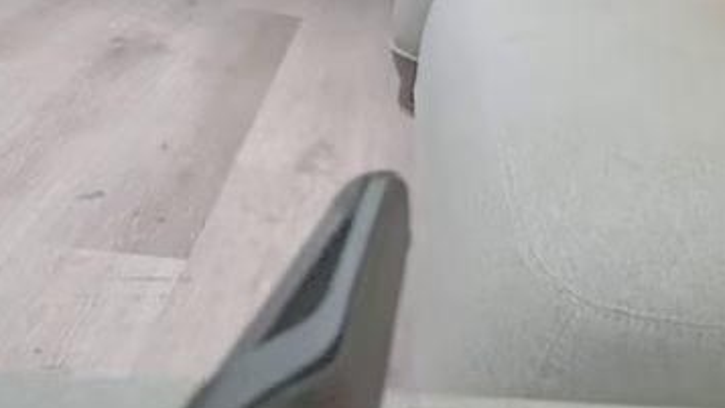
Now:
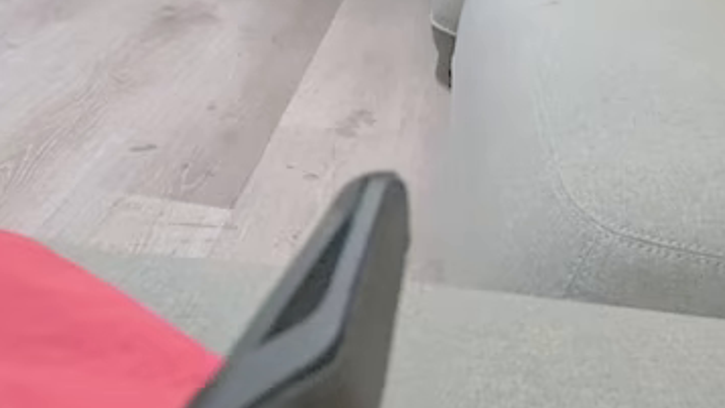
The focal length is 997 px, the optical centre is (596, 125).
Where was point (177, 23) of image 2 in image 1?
[127, 55]
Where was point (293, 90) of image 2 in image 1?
[249, 124]
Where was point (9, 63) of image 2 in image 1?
out of view
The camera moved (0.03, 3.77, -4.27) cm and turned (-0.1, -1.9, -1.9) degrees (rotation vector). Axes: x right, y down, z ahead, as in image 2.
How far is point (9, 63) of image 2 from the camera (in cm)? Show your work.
Match in image 1: out of view, so can't triangulate
Estimated depth ≈ 147.7 cm
